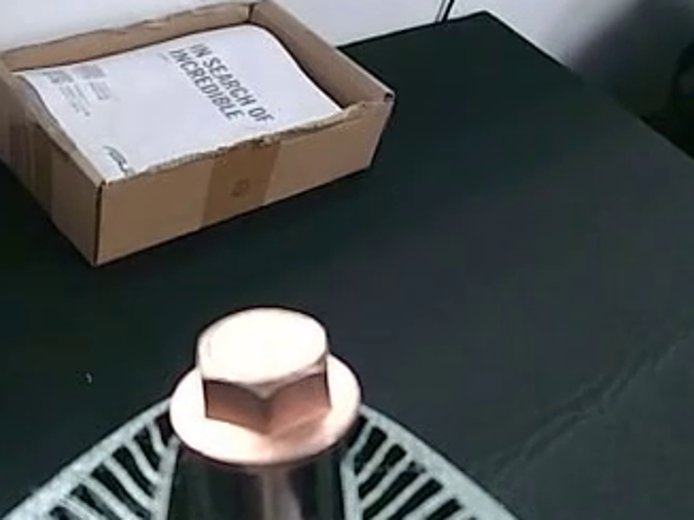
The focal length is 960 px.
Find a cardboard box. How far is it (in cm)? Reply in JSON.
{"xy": [107, 217], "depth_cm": 43.0}
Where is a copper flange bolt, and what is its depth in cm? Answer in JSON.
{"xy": [268, 402], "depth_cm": 11.5}
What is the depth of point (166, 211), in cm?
45.9
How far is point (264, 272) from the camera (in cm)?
48.0
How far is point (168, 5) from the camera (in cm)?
53.3
